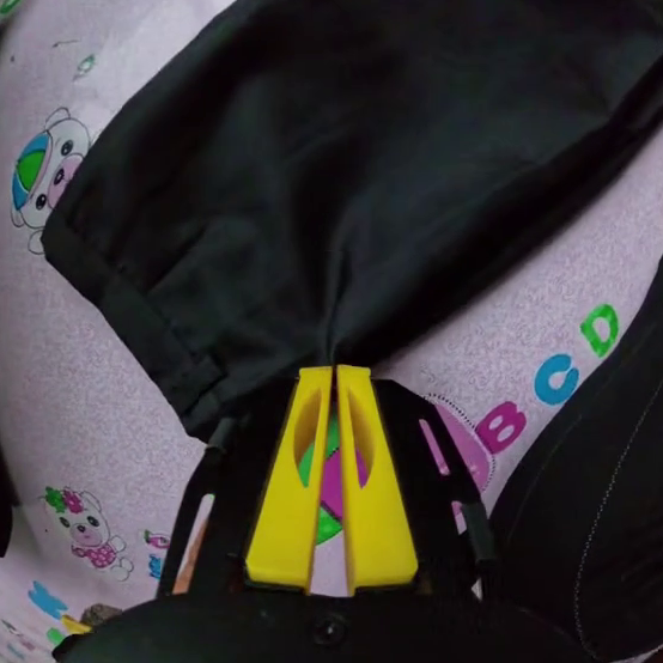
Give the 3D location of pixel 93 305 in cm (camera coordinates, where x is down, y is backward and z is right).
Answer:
(-2.0, -18.1, -14.9)

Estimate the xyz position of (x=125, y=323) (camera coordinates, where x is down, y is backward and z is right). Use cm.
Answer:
(-0.8, -18.1, -12.5)

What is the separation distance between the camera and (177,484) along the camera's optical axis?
0.214 meters

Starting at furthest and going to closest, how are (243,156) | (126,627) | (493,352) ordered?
(493,352) → (243,156) → (126,627)

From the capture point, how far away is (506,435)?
0.674 ft

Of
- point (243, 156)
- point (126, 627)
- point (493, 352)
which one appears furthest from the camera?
point (493, 352)

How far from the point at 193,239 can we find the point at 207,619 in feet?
0.600

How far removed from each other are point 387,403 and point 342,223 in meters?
0.122

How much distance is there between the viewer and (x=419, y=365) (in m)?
0.199

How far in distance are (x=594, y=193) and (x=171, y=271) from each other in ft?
0.900

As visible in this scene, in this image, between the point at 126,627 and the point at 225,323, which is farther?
the point at 225,323

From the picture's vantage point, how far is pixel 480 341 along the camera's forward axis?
19.5 cm

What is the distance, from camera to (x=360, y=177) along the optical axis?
18.5 cm

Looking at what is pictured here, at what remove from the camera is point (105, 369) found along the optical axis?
200 millimetres

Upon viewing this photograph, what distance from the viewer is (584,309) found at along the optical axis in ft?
0.627

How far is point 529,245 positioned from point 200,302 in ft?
0.653

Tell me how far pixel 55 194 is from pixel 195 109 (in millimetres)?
123

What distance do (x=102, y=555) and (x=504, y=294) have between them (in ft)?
1.344

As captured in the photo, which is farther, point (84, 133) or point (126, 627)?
point (84, 133)

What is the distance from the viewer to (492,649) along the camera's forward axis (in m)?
0.036

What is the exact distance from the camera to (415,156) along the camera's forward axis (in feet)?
0.595

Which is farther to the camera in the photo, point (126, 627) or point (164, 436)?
point (164, 436)

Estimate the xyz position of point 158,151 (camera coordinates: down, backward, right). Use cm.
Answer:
(-10.2, -15.7, -9.3)
